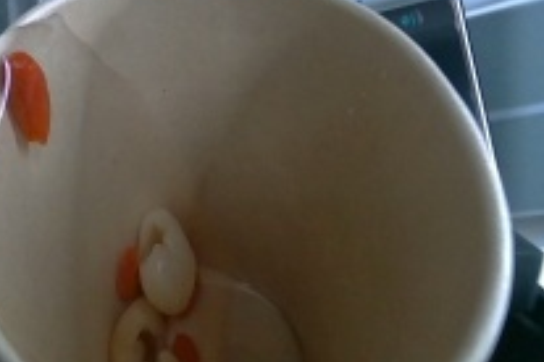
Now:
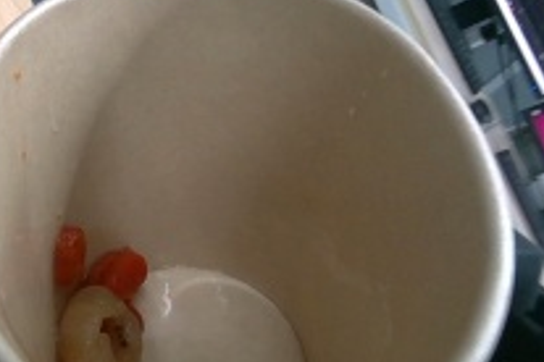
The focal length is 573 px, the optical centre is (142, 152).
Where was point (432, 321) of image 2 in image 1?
on the gripper
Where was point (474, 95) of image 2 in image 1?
hidden
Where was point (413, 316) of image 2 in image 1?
on the gripper
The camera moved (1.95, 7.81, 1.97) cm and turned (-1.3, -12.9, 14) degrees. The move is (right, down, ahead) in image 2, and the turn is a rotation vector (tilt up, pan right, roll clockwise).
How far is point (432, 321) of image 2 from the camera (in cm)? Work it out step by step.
Match in image 1: it moves with the camera, so can't triangulate
Depth by eye ≈ 7.8 cm
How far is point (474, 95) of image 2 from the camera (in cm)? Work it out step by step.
Match in image 1: hidden, so can't triangulate
Depth by eye ≈ 138.9 cm
